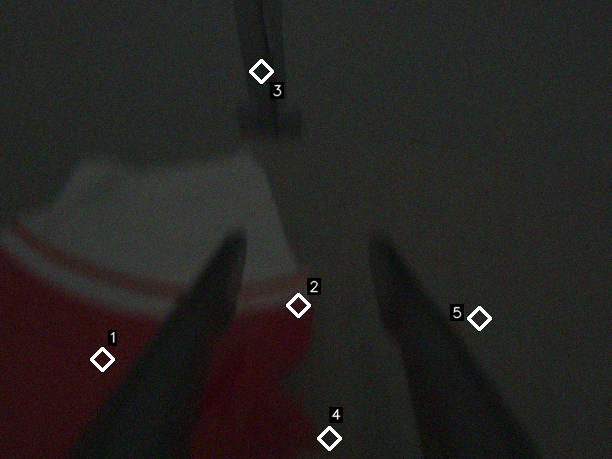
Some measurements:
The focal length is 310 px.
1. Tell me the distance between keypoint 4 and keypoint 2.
49 mm
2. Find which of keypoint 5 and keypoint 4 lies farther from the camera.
Keypoint 5
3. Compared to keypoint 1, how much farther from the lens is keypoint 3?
343 mm
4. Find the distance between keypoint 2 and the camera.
133 mm
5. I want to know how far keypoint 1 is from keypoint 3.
450 mm
